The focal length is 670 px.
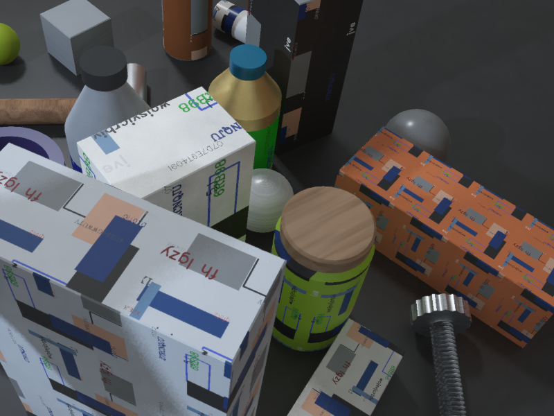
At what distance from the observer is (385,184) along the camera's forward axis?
567 mm

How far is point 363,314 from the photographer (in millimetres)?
567

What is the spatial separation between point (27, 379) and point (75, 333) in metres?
0.125

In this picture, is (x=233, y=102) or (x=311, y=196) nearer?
(x=311, y=196)

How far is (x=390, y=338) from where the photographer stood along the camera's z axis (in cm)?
55.6

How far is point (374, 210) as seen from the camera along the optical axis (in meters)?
0.575

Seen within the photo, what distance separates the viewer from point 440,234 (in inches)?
21.31

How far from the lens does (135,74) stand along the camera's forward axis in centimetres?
67.8

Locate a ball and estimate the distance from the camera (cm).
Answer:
[267,200], 56.6 cm

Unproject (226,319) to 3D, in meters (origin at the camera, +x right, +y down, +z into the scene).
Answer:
(-0.022, 0.049, 0.293)

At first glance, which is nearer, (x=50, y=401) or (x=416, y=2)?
(x=50, y=401)

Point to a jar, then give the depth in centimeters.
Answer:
(320,265), 44.0 centimeters

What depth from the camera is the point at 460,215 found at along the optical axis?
555 millimetres

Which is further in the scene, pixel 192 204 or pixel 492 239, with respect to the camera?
pixel 492 239

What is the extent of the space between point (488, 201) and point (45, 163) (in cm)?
37.6

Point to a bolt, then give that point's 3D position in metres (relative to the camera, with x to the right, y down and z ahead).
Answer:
(442, 330), at (0.130, 0.096, 0.528)

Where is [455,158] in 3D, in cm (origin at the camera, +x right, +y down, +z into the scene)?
(18.3, -5.1, 68.8)

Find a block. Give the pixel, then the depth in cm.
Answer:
[75,31], 67.2 cm

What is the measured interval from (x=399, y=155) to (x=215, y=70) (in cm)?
24.9

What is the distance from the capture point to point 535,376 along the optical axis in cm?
54.8
